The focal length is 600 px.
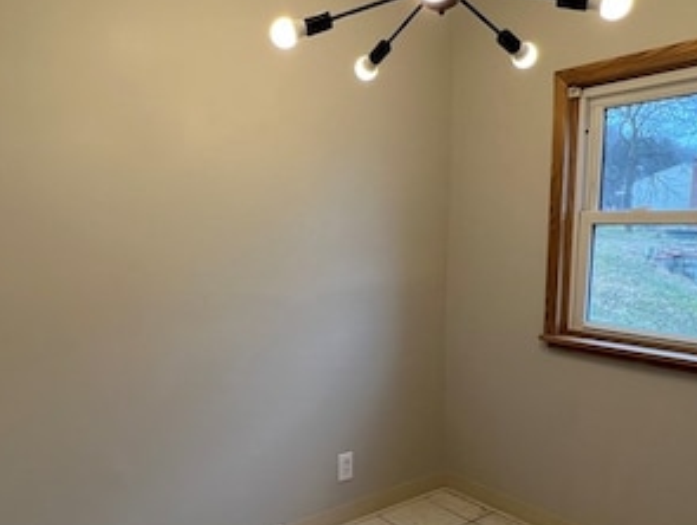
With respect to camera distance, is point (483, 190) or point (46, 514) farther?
point (483, 190)

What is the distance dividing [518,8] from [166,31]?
4.69 feet

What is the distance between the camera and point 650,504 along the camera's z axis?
2.28 meters

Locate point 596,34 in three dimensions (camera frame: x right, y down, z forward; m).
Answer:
(0.90, -0.82, 2.40)

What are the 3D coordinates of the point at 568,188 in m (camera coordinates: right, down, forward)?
(0.87, -0.28, 2.52)

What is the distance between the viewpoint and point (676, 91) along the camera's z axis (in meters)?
2.27

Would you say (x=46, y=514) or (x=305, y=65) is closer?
(x=46, y=514)

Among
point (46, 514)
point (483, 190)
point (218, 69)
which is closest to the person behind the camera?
point (46, 514)

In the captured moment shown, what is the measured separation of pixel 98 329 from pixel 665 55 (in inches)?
84.5

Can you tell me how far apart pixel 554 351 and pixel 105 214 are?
1862 mm

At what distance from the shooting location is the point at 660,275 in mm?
2350

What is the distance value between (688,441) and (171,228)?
201 centimetres

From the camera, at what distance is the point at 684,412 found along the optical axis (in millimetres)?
2191

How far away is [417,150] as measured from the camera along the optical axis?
284 centimetres

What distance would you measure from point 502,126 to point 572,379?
112 centimetres

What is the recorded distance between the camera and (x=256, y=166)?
7.70 ft

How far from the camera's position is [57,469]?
191cm

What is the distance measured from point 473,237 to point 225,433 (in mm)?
1440

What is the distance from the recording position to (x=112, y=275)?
6.61ft

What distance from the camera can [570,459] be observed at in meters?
2.53

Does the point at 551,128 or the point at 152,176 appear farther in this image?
the point at 551,128

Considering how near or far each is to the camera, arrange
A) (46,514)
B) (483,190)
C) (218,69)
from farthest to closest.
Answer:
(483,190) → (218,69) → (46,514)

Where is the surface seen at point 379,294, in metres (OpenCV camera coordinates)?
(0.13, 0.17, 2.76)
